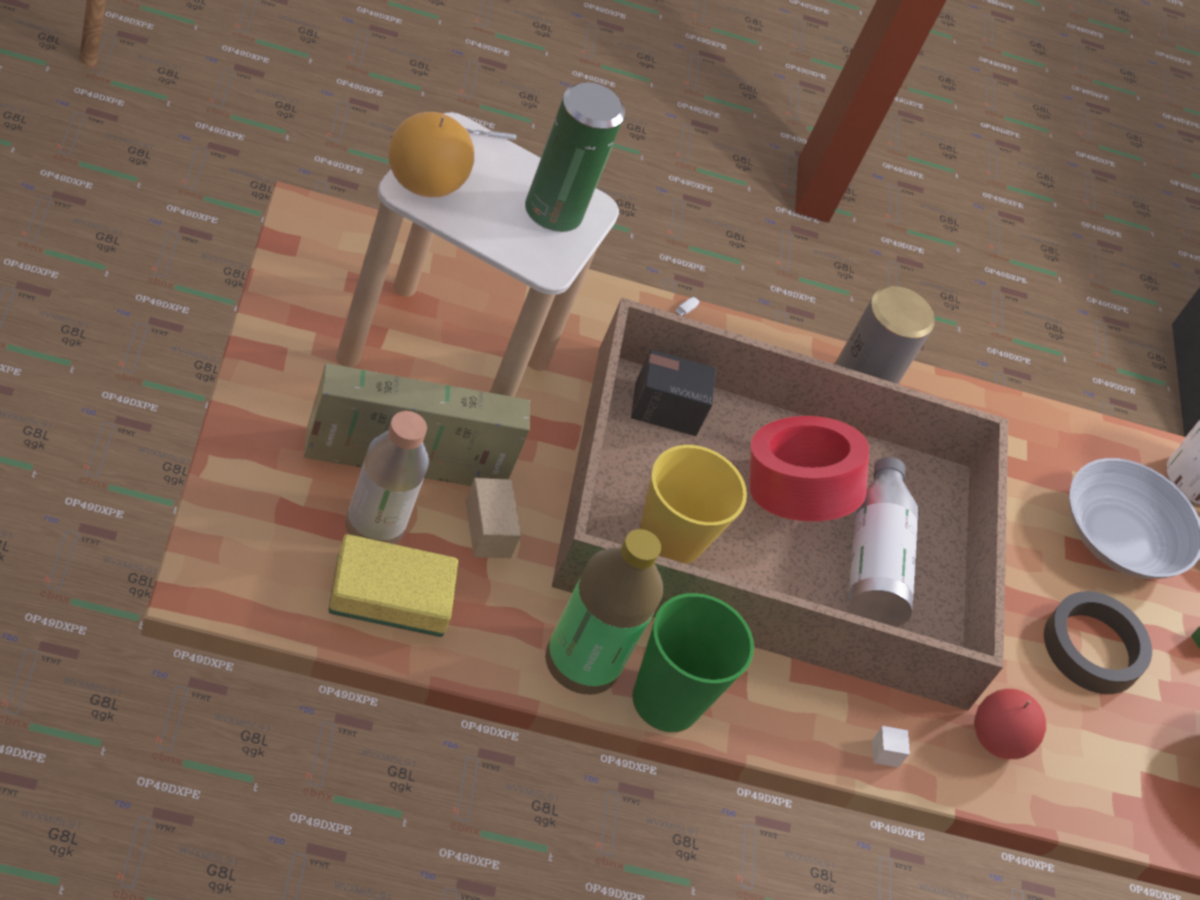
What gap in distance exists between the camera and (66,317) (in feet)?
9.664

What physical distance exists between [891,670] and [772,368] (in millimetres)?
330

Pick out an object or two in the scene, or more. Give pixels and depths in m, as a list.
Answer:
- cube [890, 746]: 1.820 m

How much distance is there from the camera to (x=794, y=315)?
11.064 feet

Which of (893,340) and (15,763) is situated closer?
(893,340)

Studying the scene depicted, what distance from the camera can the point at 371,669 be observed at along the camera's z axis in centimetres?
174.6

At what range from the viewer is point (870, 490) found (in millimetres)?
1967

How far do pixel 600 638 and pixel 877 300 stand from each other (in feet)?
1.642

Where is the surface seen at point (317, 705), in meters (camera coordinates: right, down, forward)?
(-0.363, 0.328, 2.676)

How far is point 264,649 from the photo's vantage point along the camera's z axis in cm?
173.3

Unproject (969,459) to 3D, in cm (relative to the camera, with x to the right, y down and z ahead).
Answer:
(36.9, 0.9, 207.9)

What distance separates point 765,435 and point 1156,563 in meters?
0.431

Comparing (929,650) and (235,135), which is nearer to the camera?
(929,650)

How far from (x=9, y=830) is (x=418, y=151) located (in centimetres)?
113.8

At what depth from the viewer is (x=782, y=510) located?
6.333 feet

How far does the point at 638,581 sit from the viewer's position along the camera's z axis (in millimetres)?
1689

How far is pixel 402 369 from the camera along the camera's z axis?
77.08 inches

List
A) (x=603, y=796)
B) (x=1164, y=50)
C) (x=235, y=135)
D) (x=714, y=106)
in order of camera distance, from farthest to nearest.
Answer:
(x=1164, y=50), (x=714, y=106), (x=235, y=135), (x=603, y=796)
